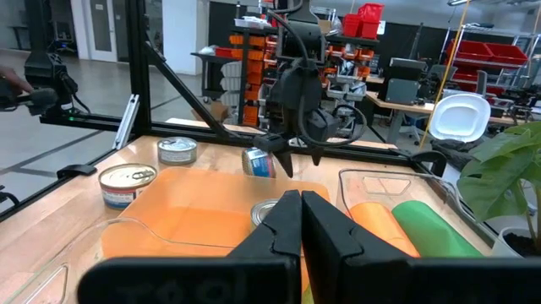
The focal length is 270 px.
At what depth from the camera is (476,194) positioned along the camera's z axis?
0.33 m

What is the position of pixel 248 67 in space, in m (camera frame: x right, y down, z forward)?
(-0.161, -0.706, 2.267)

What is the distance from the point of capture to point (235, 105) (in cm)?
243.4

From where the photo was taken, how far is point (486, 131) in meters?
2.04

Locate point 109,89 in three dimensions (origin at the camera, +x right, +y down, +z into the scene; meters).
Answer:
(-1.793, -0.725, 3.069)

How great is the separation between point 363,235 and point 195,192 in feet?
1.37

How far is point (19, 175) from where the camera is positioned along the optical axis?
5.297 feet

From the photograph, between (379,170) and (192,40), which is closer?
(379,170)

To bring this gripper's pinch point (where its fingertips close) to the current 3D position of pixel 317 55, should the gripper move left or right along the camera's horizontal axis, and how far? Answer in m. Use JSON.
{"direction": "right", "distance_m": 0.068}

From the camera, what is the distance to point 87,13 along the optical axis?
3.58m

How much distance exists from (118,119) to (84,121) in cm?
7.9

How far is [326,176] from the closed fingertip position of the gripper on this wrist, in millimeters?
535

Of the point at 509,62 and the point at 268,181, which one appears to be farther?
the point at 509,62

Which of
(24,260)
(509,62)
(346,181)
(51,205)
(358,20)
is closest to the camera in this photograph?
(24,260)

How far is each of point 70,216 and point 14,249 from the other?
0.07 meters

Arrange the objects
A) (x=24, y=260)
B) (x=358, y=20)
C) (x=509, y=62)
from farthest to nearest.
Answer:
(x=509, y=62) > (x=358, y=20) > (x=24, y=260)

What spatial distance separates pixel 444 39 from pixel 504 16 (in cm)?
84.9

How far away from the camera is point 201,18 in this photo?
3.57 meters

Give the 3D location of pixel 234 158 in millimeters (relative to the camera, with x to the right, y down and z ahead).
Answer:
(-80, 12, 649)

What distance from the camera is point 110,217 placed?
39.5cm

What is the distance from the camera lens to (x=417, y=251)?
0.34 metres

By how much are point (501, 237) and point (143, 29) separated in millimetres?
758

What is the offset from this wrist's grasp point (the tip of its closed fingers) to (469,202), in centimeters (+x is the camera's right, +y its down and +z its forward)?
(23.4, 4.1, 22.0)

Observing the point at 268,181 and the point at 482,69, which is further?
the point at 482,69

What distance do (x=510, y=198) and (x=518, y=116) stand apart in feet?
7.48

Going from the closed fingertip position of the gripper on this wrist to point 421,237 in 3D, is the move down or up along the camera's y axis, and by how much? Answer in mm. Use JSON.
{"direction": "down", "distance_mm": 91}

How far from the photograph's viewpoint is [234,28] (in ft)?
7.06
